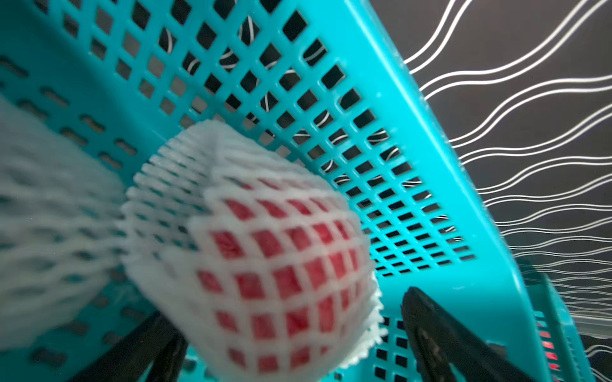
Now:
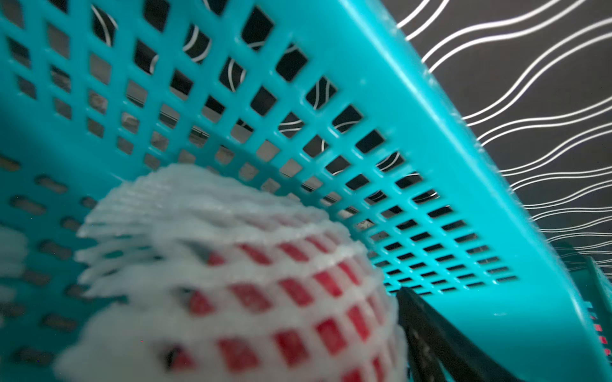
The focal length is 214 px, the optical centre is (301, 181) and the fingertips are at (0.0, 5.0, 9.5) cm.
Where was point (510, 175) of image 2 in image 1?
[483, 193]
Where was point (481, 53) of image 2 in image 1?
[463, 92]
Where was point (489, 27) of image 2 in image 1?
[470, 74]
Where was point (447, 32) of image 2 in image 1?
[439, 73]
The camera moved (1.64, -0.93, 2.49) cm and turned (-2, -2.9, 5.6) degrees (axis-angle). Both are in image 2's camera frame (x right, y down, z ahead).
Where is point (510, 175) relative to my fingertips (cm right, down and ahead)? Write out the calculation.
Same point in image 1: (483, 193)
Lens distortion: small
Corrected for the turn = (483, 193) rotated by (2, 2.9, -5.6) degrees = (502, 167)
Parallax in x = 502 - 510 = -8 px, too small to triangulate
Depth by eye ≈ 18.5 cm
Right of the camera = (x - centre x) × depth / focal length = (510 - 301) × 18.5 / 214 = 18.1 cm
Down from the camera = (y - centre y) × depth / focal length = (175 - 181) × 18.5 / 214 = -0.5 cm
From the fingertips = (right, down, depth) - fingertips = (18.1, -0.5, 18.5) - (0.0, 5.0, 9.5) = (18.1, -5.5, 9.0) cm
Would the fingertips close on that exact spot? no
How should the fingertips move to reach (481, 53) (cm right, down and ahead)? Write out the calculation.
Same point in image 1: (463, 92)
Lens distortion: small
Corrected for the turn = (463, 92) rotated by (2, 2.9, -5.6) degrees = (473, 62)
Parallax in y = 62 - 53 = 9 px, too small to triangulate
Depth by eye ≈ 11.2 cm
Right of the camera ≈ 9.5 cm
Down from the camera ≈ -6.3 cm
From the fingertips = (right, down, depth) - fingertips = (9.5, -6.3, 11.2) - (0.0, 5.0, 9.5) = (9.5, -11.3, 1.7) cm
Would the fingertips close on that exact spot? no
